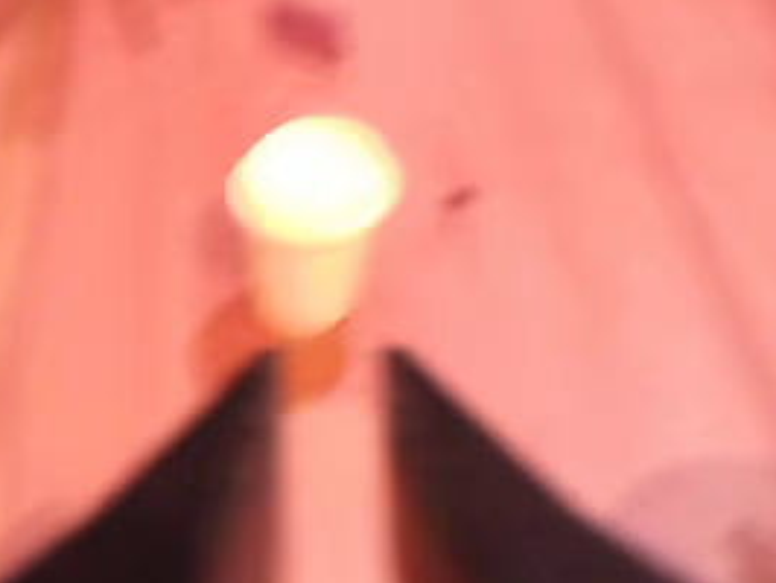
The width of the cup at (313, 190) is 0.035m.
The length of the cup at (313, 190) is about 0.055m.
